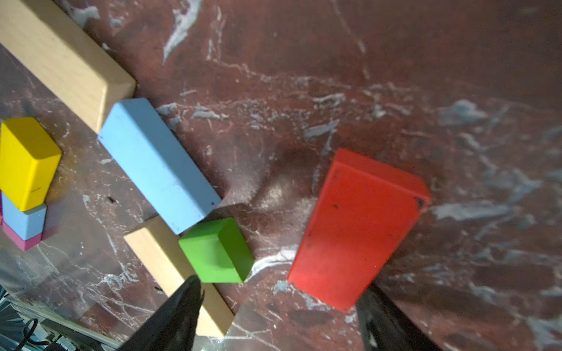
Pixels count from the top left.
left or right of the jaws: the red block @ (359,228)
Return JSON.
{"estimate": "right"}
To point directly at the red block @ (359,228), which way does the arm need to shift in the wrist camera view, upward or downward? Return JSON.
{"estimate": "up"}
